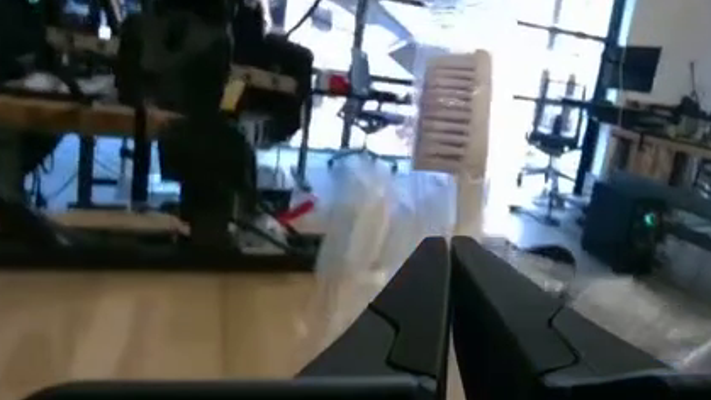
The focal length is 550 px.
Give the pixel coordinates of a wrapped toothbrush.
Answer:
(452,111)

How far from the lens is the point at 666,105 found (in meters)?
3.492

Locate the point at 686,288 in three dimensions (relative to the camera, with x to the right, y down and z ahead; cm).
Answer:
(189.1, 51.2, 301.3)

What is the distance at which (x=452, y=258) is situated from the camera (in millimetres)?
94

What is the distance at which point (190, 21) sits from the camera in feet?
1.302

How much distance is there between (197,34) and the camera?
0.385m

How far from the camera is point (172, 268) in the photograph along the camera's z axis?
55.4 centimetres

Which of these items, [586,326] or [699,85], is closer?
[586,326]

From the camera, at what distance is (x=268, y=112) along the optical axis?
42.8 cm

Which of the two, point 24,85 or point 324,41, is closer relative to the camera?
point 24,85

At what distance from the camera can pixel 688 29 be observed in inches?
163.99

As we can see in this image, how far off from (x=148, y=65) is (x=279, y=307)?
240 mm

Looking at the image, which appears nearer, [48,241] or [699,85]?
[48,241]

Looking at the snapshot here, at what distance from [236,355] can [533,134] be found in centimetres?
450.0

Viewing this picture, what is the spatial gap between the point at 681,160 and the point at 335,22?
270.4 cm

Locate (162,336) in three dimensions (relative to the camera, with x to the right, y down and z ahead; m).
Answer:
(-0.146, 0.104, 0.441)

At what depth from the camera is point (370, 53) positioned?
441.8 cm

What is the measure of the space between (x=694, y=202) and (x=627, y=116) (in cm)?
85.6
